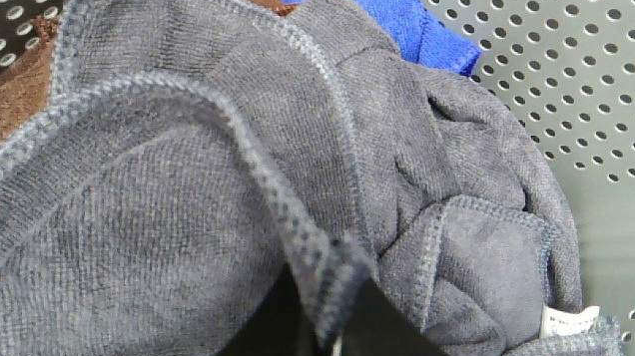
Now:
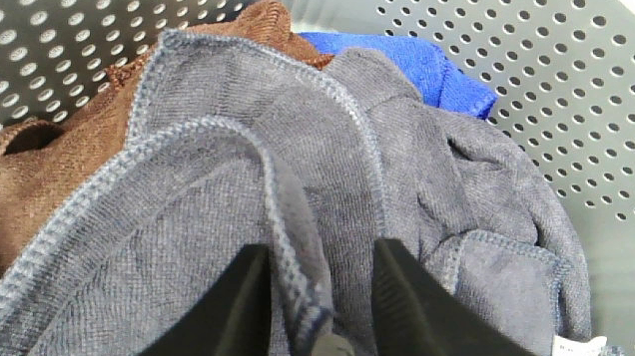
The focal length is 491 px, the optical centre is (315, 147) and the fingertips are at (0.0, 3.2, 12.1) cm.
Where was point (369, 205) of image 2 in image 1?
[341, 171]
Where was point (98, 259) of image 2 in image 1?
[19, 240]
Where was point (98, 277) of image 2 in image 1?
[12, 261]
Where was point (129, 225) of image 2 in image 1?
[57, 199]
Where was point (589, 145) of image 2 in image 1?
[580, 101]
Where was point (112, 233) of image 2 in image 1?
[36, 209]
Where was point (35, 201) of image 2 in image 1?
out of view
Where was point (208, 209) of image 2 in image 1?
[145, 180]
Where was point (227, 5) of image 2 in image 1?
out of view
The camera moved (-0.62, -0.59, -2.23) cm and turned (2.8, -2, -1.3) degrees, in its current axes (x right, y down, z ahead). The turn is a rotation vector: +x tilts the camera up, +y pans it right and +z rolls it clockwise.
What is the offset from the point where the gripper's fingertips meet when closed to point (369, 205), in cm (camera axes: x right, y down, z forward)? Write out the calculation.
Match in image 1: (341, 171)
Lens distortion: small
Corrected for the turn = (341, 171) rotated by (-2.8, 2, 1.3) degrees = (358, 196)
Shift in x = 358 - 369 = -11 px
Pixels from centre = 358 - 315 = 43 px
Depth = (focal length * move right - pixels from centre * move ahead) / shift = (491 * (-0.62) - 43 * (-2.23)) / (-11) = (-304.42 - (-95.89)) / (-11) = -208.53 / (-11) = 19.0 cm
Right of the camera = (x - centre x) * depth / focal length = (369 - 315) * 19.0 / 491 = 2.1 cm
Down from the camera = (y - centre y) * depth / focal length = (205 - 147) * 19.0 / 491 = 2.2 cm
From the fingertips = (right, down, depth) - fingertips = (2.1, 2.2, 19.0) - (0.0, 3.2, 12.1) = (2.1, -1.0, 6.9) cm
Is that point where the fingertips would close? no
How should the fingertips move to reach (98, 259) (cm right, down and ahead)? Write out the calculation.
Match in image 1: (19, 240)
Lens distortion: small
Corrected for the turn = (19, 240) rotated by (-2.8, 2, 1.3) degrees = (37, 256)
Shift in x = 37 - 98 = -61 px
Pixels from centre = 37 - 315 = -278 px
Depth = (focal length * move right - pixels from centre * move ahead) / shift = (491 * (-0.62) - (-278) * (-2.23)) / (-61) = (-304.42 - 619.94) / (-61) = -924.36 / (-61) = 15.2 cm
Right of the camera = (x - centre x) * depth / focal length = (98 - 315) * 15.2 / 491 = -6.7 cm
Down from the camera = (y - centre y) * depth / focal length = (259 - 147) * 15.2 / 491 = 3.5 cm
From the fingertips = (right, down, depth) - fingertips = (-6.7, 3.5, 15.2) - (0.0, 3.2, 12.1) = (-6.7, 0.3, 3.1) cm
Is that point where the fingertips would close? no
